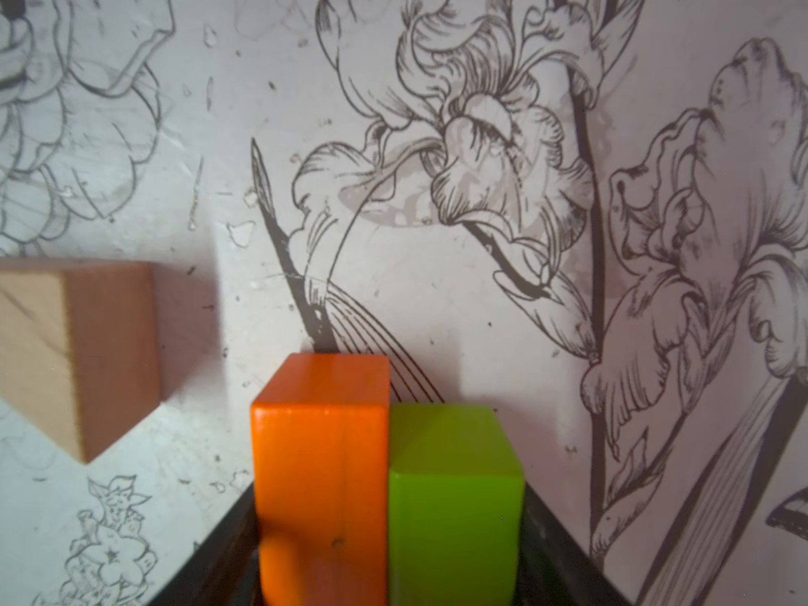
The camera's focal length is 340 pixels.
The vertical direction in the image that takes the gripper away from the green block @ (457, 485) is down.
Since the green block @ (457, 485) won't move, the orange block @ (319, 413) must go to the right in the image to meet it.
